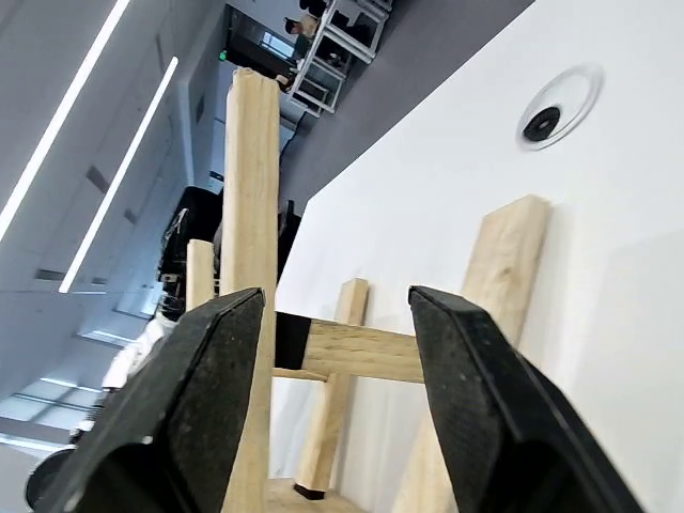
- What's the depth of the crossbar @ (353, 353) in this frame? Reply in plain English.
- About 20.4 centimeters.
- What's the depth of point (360, 305) in this frame? Reply in plain English.
- About 39.5 centimeters.
- What's the depth of point (461, 300) in this frame? Reply in plain English.
- About 8.4 centimeters.
- What's the depth of point (559, 148) in this frame? Reply in plain English.
- About 22.6 centimeters.
